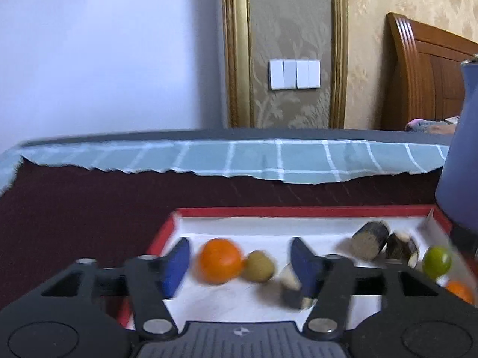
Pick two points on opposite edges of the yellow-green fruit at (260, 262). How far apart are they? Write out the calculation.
Physical size ~ 3.1 cm
Endpoints: (256, 283), (263, 250)
Size in pixels = sqrt((263 - 256)**2 + (283 - 250)**2) = 34 px
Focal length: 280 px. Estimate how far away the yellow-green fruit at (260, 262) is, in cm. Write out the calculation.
Depth = focal length * physical size / size in pixels = 280 * 3.1 / 34 = 25.5 cm
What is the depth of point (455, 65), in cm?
91.8
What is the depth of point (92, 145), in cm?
59.9
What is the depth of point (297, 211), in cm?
30.1
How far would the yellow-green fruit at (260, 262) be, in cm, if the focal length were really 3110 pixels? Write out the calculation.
Depth = focal length * physical size / size in pixels = 3110 * 3.1 / 34 = 283.6 cm
